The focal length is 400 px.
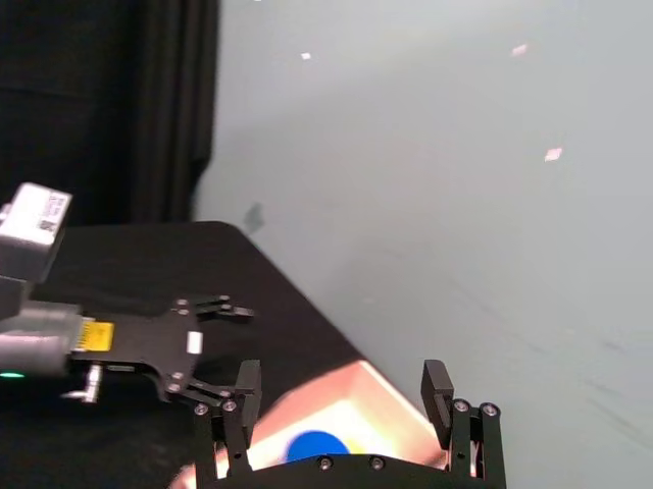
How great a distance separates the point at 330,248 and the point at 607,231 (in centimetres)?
39.2

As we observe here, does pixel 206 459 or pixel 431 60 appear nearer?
pixel 206 459

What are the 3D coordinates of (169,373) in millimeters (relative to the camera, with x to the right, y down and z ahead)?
(-126, 105, 327)

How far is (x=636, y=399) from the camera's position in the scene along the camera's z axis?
1.202 ft

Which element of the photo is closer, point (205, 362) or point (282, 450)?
point (282, 450)

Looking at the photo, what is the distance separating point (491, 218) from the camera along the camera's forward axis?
45.5cm

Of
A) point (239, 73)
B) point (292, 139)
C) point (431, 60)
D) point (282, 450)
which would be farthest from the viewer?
point (239, 73)

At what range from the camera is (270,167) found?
776 mm

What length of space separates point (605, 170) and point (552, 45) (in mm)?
134

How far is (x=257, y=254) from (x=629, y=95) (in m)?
0.622

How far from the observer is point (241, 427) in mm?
131

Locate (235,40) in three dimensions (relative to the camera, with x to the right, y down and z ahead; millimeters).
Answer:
(-185, -427, 831)

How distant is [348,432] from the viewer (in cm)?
37.8

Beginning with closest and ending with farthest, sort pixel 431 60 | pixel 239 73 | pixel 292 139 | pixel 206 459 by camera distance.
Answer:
pixel 206 459
pixel 431 60
pixel 292 139
pixel 239 73

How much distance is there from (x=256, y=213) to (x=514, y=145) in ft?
1.742

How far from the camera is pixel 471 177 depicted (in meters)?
0.468

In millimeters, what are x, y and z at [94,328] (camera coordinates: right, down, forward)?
(-186, 68, 324)

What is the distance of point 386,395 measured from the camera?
371 mm

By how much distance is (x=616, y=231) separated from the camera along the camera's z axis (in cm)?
36.5

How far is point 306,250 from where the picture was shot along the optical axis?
71.7 centimetres

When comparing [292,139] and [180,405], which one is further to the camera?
[292,139]

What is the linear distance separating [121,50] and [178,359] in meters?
0.756

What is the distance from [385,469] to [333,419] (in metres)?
0.305
